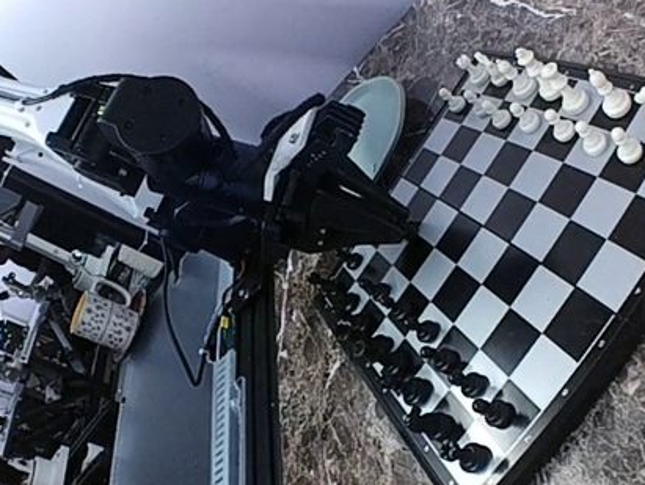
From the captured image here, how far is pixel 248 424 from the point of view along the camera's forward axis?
52.4 cm

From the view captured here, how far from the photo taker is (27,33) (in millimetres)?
679

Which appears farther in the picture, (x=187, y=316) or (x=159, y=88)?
(x=187, y=316)

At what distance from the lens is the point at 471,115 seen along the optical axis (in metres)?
0.426

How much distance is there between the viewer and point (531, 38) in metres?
0.433

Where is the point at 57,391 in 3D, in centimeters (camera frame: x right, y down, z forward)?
(-183.7, 99.3, 330.3)

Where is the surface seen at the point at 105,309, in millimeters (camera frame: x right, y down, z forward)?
(-405, 121, 946)

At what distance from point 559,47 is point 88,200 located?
2.728ft

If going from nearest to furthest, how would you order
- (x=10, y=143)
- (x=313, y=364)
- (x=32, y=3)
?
1. (x=313, y=364)
2. (x=10, y=143)
3. (x=32, y=3)

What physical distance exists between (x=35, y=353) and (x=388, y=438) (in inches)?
146.23

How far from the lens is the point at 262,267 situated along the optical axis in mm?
654

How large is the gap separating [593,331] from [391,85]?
1.214 ft

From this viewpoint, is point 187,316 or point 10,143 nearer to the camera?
point 10,143

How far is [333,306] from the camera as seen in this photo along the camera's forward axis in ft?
1.517

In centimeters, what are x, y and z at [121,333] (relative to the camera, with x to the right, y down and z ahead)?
(-38.5, 16.9, 97.0)

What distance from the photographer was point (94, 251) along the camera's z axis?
4.698ft

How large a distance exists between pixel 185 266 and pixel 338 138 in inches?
26.34

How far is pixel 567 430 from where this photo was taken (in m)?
0.251

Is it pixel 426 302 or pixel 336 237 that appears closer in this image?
pixel 426 302

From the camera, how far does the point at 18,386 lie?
10.060ft

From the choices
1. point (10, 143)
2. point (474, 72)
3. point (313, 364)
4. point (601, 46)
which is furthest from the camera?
point (10, 143)

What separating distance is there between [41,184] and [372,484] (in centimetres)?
85.6

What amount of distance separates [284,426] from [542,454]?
0.274 metres
